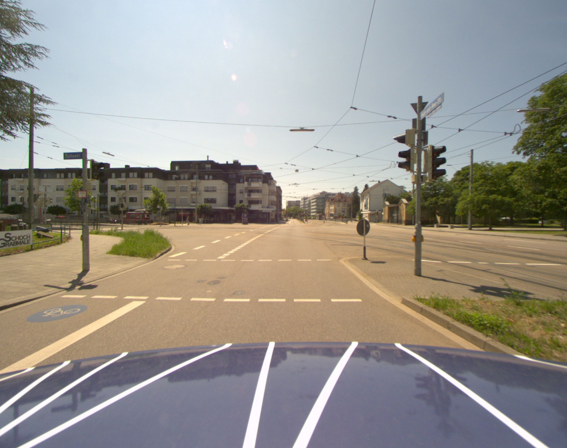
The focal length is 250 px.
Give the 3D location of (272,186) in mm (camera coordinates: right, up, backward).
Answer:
(-3269, 10436, -67598)

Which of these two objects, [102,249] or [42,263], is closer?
[42,263]

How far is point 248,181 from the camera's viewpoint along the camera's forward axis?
6263 centimetres

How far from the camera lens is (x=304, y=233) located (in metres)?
27.1

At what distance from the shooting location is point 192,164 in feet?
196

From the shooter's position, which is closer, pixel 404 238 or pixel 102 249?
pixel 102 249

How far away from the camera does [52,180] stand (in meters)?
54.6

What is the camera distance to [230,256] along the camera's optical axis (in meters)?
10.7

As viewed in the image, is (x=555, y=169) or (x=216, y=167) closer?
(x=555, y=169)

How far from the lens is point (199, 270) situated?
7.95m

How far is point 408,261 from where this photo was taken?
10017mm

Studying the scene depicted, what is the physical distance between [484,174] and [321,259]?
33.1m

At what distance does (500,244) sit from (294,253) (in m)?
14.7

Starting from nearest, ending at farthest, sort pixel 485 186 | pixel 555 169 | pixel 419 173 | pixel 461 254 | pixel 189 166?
pixel 419 173 < pixel 461 254 < pixel 555 169 < pixel 485 186 < pixel 189 166

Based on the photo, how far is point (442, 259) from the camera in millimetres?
10661

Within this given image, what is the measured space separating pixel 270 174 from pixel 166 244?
62.6 metres

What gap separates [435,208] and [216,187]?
144 ft

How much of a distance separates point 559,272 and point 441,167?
6689 millimetres

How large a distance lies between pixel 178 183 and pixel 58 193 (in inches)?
1100

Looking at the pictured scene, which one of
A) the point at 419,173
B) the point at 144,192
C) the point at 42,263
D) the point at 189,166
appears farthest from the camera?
the point at 189,166

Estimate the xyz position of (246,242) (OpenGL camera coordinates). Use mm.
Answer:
(-2532, -1198, -16225)

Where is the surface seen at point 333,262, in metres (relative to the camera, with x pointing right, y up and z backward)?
(1.86, -1.47, -9.49)

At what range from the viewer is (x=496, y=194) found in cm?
3162
